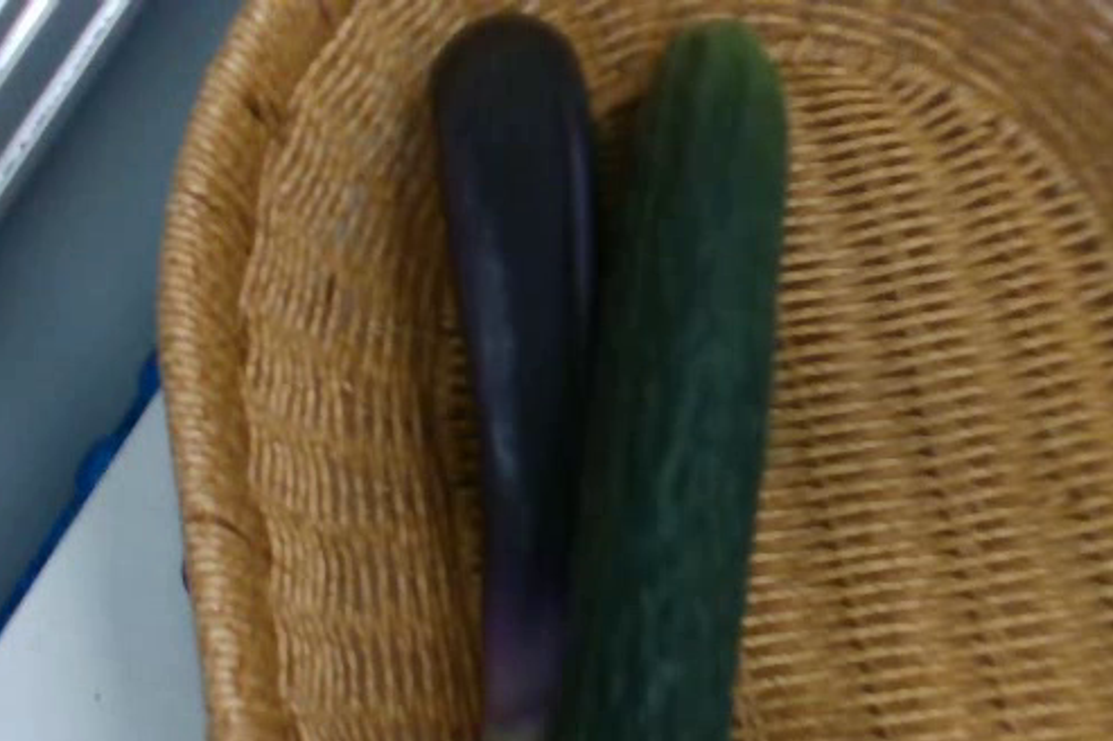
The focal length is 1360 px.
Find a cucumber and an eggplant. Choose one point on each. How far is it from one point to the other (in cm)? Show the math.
Cucumber: at (676, 495), depth ≈ 26.5 cm
Eggplant: at (518, 385), depth ≈ 30.2 cm
Difference in the image plane ≈ 4.1 cm
Depth difference = 30.2 - 26.5 = 3.7 cm
Distance = √(difference in the image plane² + depth difference²) = √(4.1² + 3.7²) = 5.5 cm
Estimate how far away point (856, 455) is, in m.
0.33
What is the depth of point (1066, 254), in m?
0.33
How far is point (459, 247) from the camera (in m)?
0.31
